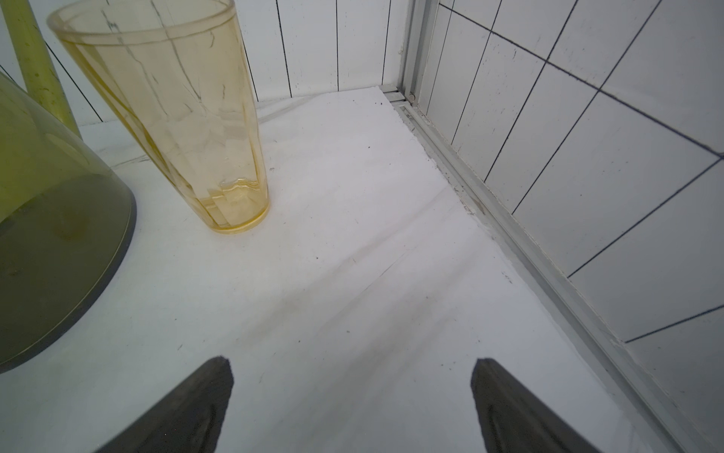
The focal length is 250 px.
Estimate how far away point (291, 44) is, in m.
0.35
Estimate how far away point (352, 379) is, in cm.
15.4
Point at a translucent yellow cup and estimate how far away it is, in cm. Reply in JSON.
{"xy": [159, 54], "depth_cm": 11.6}
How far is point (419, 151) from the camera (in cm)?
29.8
